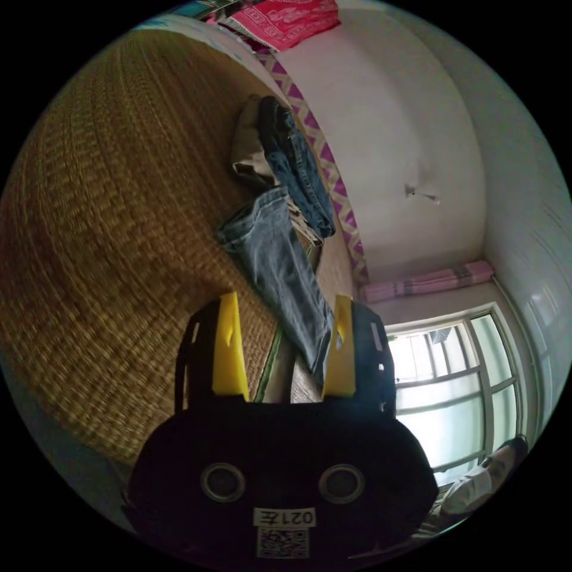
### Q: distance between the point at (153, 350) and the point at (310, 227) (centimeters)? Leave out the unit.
54.9

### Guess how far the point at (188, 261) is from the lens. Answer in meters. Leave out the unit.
0.187

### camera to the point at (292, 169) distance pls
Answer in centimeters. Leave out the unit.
34.3

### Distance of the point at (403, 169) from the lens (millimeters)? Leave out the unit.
1434

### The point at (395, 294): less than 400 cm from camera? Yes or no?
yes

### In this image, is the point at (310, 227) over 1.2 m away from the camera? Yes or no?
no

